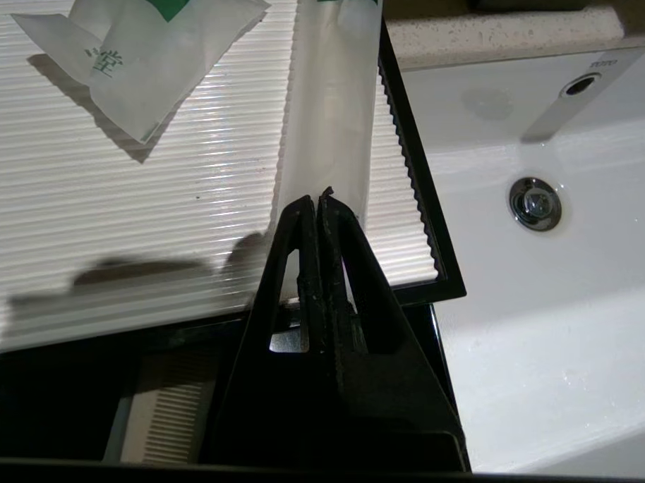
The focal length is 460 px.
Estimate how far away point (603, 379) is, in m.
0.392
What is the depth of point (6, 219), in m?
0.163
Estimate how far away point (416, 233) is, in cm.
18.8
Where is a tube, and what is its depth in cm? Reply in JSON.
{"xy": [330, 117], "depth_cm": 16.9}
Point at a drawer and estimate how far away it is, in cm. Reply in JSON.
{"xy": [2, 412], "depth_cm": 19.4}
